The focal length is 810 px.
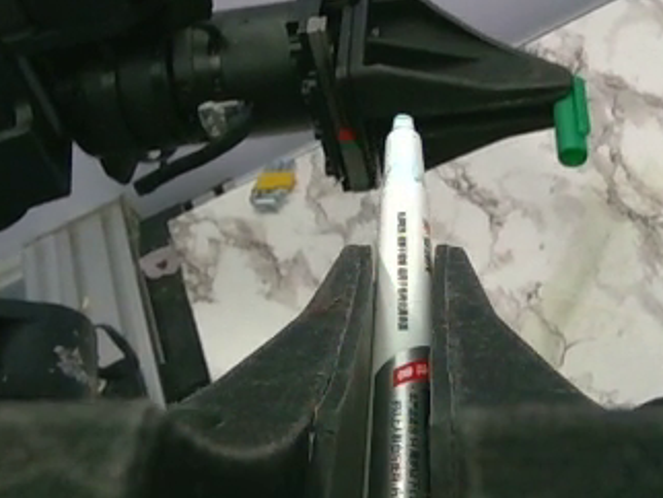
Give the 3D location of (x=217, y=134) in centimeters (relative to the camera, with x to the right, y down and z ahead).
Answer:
(-4.6, -4.7, 33.4)

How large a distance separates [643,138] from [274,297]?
297mm

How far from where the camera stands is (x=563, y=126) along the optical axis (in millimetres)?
277

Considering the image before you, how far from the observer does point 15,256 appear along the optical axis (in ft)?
2.454

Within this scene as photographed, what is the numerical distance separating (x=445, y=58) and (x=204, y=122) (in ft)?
0.329

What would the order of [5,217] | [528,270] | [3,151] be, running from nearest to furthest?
[3,151], [5,217], [528,270]

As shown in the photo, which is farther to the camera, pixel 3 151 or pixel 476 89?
pixel 3 151

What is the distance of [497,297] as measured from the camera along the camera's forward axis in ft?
1.742

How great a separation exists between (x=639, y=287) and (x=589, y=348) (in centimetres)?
5.4

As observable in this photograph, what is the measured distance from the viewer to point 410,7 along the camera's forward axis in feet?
1.071

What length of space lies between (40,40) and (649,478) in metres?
0.326

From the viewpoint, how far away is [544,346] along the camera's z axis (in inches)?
19.32

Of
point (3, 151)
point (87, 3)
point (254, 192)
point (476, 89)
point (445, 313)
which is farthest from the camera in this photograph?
point (254, 192)

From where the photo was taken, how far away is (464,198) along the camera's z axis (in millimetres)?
601

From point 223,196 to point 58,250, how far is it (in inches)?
5.91

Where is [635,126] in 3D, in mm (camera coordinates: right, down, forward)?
(231, -92, 588)

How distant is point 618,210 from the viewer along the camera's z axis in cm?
54.1

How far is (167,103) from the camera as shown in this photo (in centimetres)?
33.1

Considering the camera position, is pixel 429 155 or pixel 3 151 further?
pixel 3 151

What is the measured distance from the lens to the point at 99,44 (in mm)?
330

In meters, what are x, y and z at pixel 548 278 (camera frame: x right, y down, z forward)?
(0.143, 0.020, 0.524)

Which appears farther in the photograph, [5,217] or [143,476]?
[5,217]

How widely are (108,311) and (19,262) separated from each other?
0.441 ft
